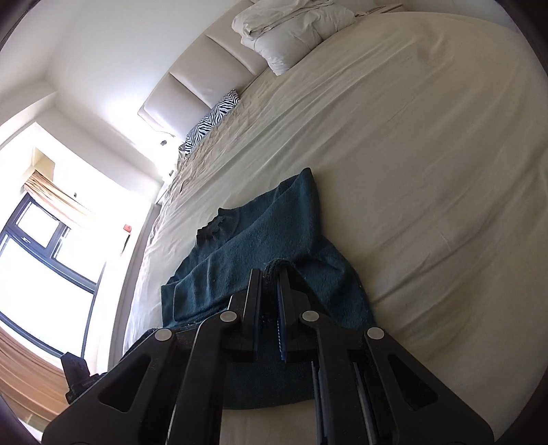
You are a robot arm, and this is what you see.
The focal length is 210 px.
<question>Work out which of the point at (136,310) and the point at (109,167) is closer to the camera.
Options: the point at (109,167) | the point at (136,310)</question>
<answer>the point at (136,310)</answer>
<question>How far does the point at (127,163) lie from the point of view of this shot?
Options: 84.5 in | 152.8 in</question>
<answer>84.5 in</answer>
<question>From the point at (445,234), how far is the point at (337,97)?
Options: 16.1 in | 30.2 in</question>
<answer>16.1 in</answer>
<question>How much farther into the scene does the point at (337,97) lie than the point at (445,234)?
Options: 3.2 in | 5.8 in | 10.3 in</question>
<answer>10.3 in</answer>
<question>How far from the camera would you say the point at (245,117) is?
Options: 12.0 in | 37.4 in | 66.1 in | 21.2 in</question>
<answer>37.4 in</answer>
